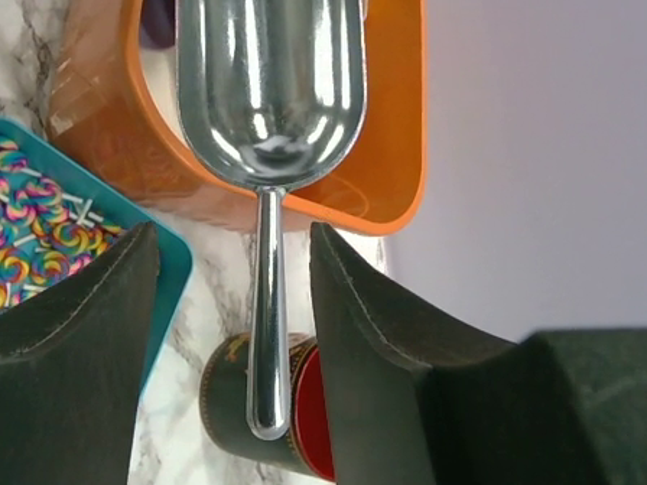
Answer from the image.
[request] Which way to the metal scoop at (272, 94) from the tool tip, left or right? Tell me briefly.
[reply] Hmm, right.
[request] how far forward must the claw go to be level with the metal scoop at (272, 94)
Tell me briefly.
[reply] 0.053 m forward.
